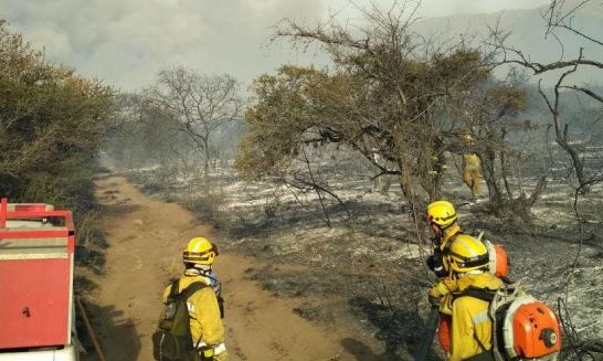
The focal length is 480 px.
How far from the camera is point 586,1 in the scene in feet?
17.2

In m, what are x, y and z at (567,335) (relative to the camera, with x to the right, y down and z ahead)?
(3.35, 1.96, 6.26)

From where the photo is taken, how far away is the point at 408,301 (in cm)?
899

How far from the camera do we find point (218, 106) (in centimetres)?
3971

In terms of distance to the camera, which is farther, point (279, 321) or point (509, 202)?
point (509, 202)

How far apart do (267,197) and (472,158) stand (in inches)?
392

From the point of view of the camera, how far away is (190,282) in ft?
13.7

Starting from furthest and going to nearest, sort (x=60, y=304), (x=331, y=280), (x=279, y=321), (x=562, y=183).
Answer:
1. (x=562, y=183)
2. (x=331, y=280)
3. (x=279, y=321)
4. (x=60, y=304)

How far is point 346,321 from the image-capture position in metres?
8.51

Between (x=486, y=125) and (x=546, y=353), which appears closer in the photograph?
(x=546, y=353)

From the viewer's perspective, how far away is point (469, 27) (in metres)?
10.8

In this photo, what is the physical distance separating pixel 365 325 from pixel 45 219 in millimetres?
5348

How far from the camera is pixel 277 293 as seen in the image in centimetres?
1065

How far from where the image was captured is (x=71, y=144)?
17698 millimetres

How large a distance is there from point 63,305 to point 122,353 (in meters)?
4.13

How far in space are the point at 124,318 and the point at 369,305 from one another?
193 inches

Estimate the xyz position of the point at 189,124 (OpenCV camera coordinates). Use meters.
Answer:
(-8.65, -4.34, 36.58)

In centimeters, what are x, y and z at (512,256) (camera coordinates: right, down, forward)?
(471, 170, 1102)

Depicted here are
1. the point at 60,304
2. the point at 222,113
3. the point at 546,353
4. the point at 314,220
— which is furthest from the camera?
the point at 222,113

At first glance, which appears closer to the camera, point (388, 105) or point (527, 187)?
point (388, 105)

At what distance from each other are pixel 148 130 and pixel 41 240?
137 feet

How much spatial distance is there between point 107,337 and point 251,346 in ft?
8.85

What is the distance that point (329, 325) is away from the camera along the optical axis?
846 centimetres
